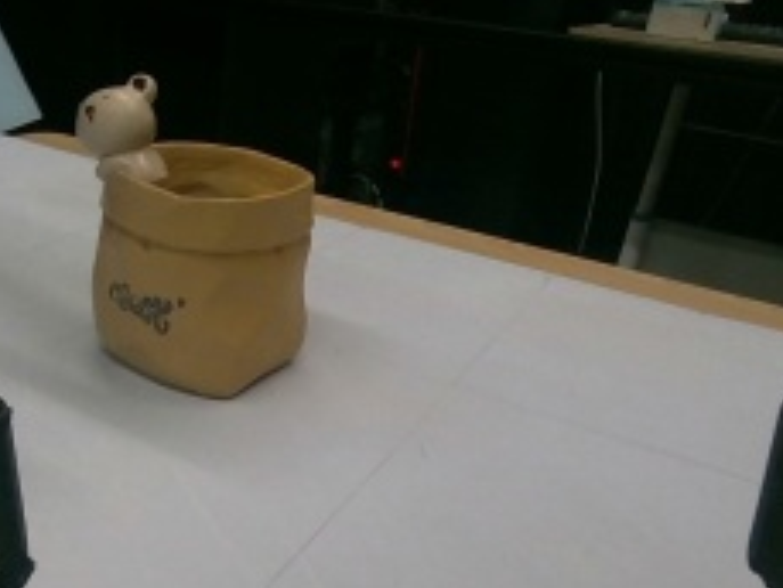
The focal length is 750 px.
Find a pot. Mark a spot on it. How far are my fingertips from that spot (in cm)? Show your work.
Where the fingertips would meet: pixel (382, 446), depth: about 11.2 cm
Pot: pixel (203, 264), depth: about 25.3 cm
Ahead = object depth - fingertip depth = 25.3 - 11.2 = 14.1 cm
Right of the fingertips: about -5.0 cm
Down from the fingertips: about -5.3 cm
Straight-line distance = sqrt(ahead^2 + right^2 + down^2) = sqrt(14.1^2 + (-5.0)^2 + (-5.3)^2) = 15.9 cm
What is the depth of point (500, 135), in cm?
166.3
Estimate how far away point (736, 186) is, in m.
1.500
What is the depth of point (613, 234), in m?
1.622
